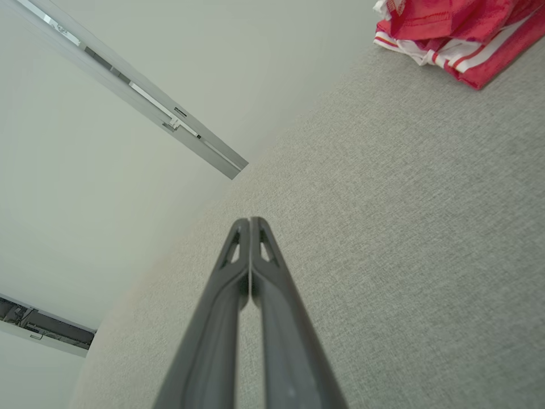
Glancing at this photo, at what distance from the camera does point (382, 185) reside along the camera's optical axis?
238 mm

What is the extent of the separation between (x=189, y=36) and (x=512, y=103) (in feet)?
2.11

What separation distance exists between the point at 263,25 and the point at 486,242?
0.66 meters

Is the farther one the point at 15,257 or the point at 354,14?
the point at 15,257

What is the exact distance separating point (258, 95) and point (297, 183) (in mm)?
488

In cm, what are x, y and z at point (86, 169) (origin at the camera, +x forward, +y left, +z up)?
(77.0, 55.1, 10.4)

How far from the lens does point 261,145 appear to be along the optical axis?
31.62 inches

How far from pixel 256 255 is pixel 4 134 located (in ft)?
3.16

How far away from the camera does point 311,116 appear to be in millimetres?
406

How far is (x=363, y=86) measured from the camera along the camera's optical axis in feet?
1.13

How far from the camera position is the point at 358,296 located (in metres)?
0.20

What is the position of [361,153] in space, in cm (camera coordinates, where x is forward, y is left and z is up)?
(27.6, -8.3, 4.8)

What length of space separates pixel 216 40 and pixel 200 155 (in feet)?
0.99

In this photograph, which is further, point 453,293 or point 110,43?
point 110,43

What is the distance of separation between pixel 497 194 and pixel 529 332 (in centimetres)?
7.7

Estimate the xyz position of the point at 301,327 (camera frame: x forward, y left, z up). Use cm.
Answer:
(6.4, -0.6, -2.8)

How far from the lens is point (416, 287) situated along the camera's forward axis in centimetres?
18.1

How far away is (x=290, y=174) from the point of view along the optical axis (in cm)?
34.7

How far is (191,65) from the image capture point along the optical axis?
0.66m

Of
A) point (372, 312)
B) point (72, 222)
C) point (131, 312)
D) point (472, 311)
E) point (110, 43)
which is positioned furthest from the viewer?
point (72, 222)

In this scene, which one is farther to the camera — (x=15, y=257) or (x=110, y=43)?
(x=15, y=257)

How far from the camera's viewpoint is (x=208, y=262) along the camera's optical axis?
0.37m

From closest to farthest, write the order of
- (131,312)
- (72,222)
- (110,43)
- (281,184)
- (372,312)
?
(372,312)
(281,184)
(131,312)
(110,43)
(72,222)
